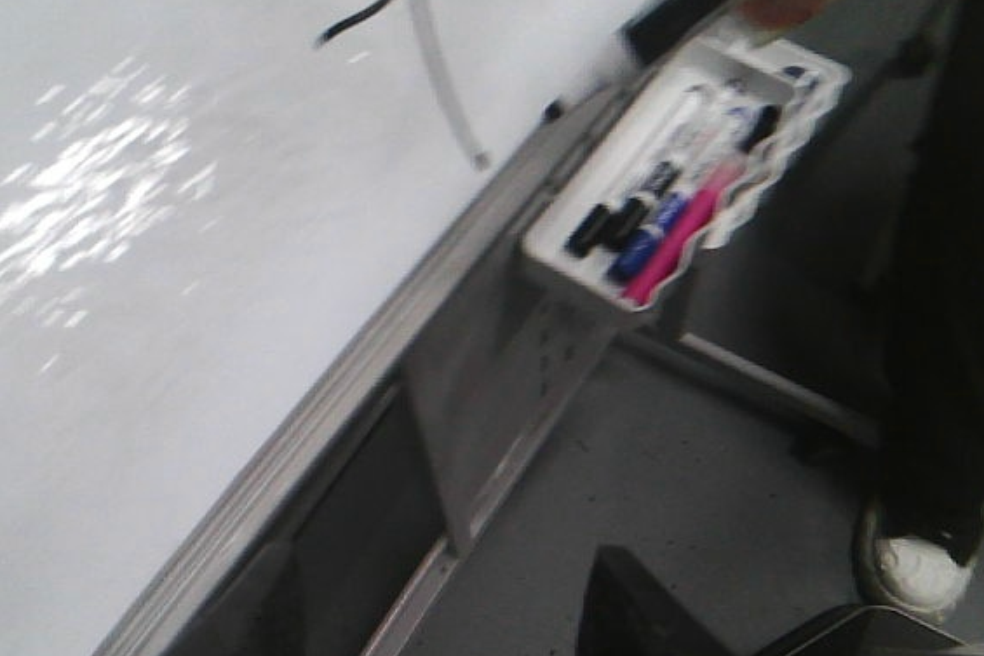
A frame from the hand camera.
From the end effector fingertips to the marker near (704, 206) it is 44.0 cm.
